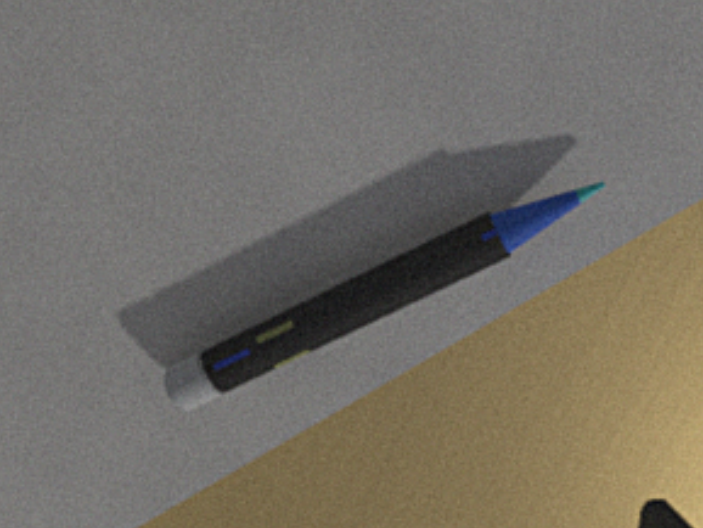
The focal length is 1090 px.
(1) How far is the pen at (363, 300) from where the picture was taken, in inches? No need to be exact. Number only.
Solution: 9
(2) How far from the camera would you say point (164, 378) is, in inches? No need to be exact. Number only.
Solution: 9
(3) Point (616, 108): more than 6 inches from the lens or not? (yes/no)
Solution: Yes.
